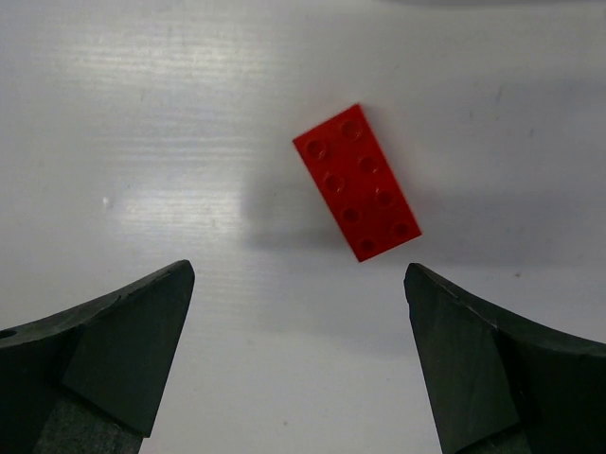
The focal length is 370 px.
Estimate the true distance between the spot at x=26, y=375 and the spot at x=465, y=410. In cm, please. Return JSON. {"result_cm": 9.4}
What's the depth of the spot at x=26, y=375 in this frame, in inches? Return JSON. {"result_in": 2.5}
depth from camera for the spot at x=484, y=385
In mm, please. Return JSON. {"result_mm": 82}
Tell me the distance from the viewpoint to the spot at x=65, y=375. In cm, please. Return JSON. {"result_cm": 7.5}
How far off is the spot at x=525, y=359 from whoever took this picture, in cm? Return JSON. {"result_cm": 6.6}
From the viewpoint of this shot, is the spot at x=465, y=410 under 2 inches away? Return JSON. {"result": false}
